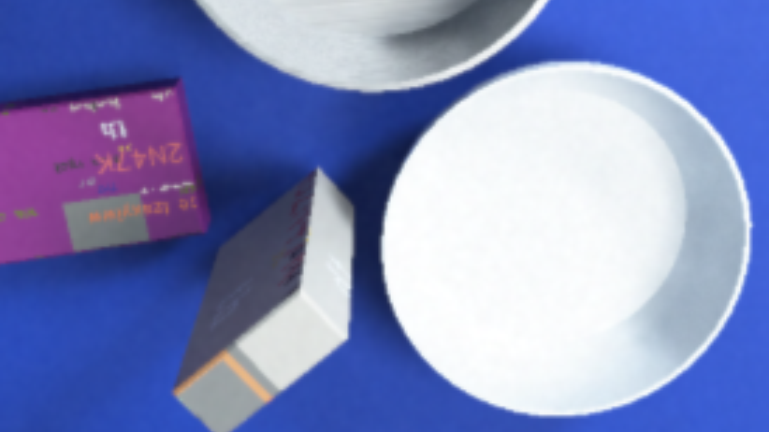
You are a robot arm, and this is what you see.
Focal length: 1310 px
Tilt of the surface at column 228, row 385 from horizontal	0°
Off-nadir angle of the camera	18°
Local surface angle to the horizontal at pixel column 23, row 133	0°
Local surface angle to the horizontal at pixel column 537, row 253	0°
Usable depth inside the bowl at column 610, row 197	24 mm
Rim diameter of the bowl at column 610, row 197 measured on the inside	96 mm
